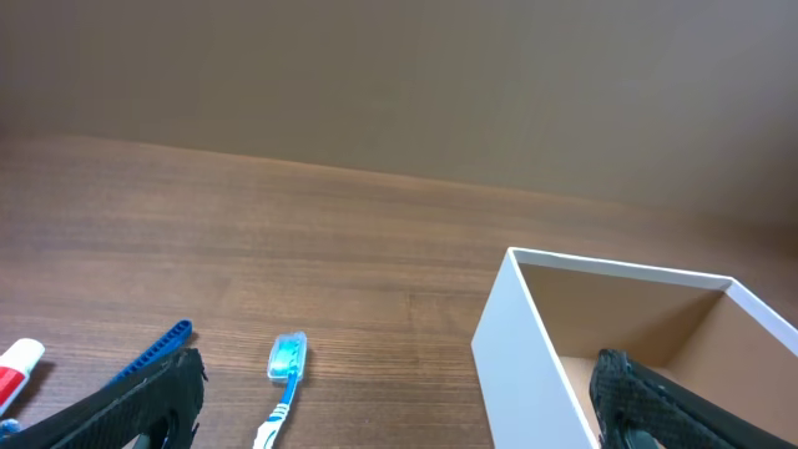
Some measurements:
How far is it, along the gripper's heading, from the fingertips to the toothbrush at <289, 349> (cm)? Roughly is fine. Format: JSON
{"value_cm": 15}
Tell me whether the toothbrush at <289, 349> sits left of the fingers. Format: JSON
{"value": true}
